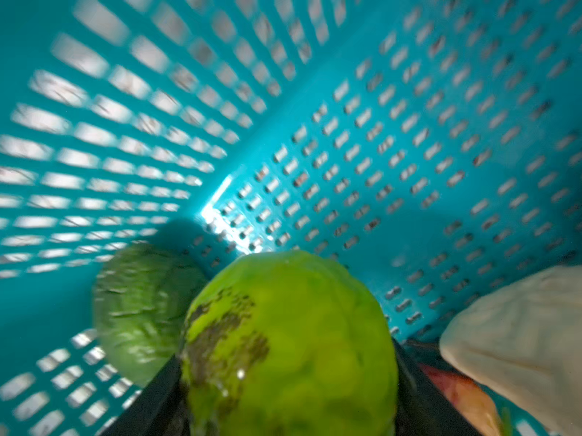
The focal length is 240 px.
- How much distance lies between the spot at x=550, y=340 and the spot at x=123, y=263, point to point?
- about 190 mm
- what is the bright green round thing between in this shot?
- the dark gripper fingers
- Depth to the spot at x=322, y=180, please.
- about 141 mm
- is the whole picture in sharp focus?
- no, it's fairly soft and blurry in several places, especially toward the edges.
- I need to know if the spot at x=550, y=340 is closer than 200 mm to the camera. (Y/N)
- Y
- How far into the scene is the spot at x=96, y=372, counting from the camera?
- about 135 mm
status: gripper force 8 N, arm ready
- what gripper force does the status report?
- 8 N
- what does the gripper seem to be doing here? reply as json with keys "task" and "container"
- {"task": "picking up or placing a green fruit-like item", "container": "blue perforated basket"}
